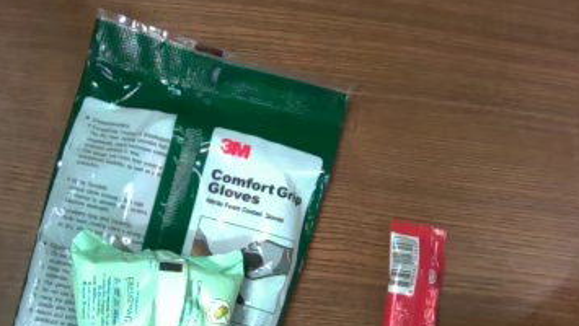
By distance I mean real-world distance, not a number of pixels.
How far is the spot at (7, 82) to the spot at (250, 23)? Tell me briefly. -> Roughly 13.6 centimetres in a straight line.
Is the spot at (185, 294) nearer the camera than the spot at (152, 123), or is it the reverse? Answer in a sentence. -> The spot at (185, 294) is the nearer one.
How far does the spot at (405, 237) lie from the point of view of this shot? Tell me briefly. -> 29.4 centimetres or so.
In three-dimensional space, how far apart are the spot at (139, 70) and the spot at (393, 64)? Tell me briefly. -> About 14.5 centimetres, straight-line.
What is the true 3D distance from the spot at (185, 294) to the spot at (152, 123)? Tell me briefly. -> Looks like 9.3 centimetres.
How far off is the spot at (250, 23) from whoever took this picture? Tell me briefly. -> Estimated at 30.6 centimetres.
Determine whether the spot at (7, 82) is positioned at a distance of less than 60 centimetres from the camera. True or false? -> True
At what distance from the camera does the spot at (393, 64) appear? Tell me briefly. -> Roughly 31.7 centimetres.
